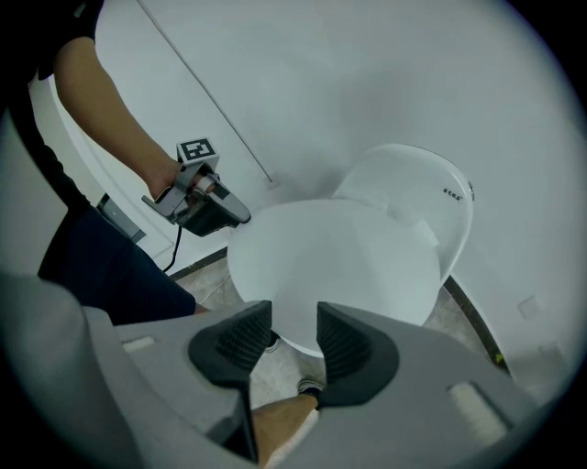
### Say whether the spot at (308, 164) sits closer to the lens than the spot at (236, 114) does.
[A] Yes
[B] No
[B] No

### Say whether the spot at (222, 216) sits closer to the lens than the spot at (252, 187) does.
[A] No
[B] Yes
[B] Yes

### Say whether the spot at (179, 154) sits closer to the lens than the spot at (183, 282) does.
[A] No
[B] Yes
[B] Yes

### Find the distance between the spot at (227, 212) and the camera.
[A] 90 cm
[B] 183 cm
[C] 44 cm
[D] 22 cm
[D] 22 cm

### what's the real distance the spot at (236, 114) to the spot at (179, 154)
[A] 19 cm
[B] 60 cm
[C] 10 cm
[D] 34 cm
[B] 60 cm

